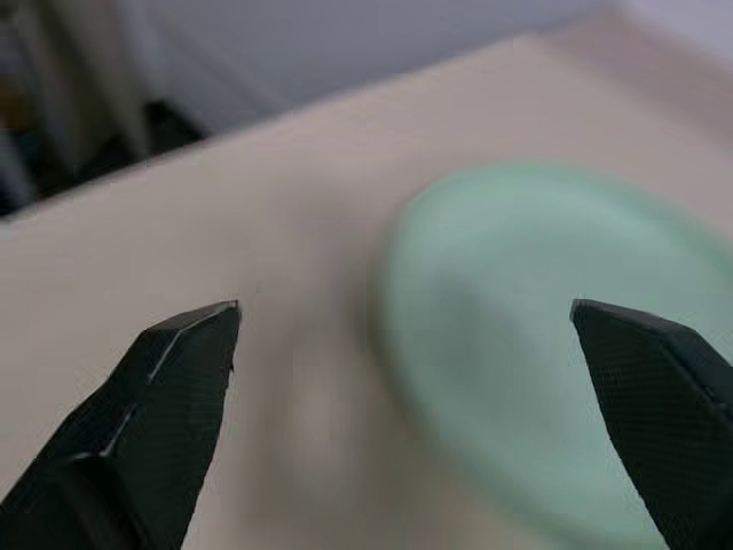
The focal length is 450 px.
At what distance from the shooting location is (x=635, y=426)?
7.9 cm

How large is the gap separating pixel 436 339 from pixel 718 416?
4.31 inches

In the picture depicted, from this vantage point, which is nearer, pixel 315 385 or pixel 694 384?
pixel 694 384

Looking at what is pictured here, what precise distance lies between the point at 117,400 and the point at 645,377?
3.28 inches

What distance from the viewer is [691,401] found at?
6.5cm

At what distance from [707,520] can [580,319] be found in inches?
1.79

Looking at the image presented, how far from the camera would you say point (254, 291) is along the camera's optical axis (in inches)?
6.41

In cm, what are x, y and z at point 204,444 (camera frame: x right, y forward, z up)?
(-2.8, 7.8, -2.9)

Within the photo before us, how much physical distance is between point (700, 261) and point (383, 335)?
0.190 meters

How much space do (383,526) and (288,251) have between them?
0.102 m

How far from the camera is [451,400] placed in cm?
15.3

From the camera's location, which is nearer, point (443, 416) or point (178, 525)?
point (178, 525)

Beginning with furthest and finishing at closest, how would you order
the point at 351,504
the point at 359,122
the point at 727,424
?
the point at 359,122
the point at 351,504
the point at 727,424

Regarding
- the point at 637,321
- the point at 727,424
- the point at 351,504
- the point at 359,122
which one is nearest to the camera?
the point at 727,424

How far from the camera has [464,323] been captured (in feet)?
0.577

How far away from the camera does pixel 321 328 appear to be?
160mm

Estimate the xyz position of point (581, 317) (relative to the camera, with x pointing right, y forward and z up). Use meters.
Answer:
(0.048, 0.100, -0.009)

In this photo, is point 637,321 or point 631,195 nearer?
point 637,321

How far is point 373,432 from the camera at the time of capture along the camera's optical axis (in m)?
0.141

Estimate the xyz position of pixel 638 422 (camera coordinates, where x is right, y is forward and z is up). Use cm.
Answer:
(4.8, 7.8, -2.5)

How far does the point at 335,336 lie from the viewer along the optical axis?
15.9cm

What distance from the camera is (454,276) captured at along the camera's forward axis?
0.191 meters

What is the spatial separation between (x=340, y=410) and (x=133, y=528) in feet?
0.280
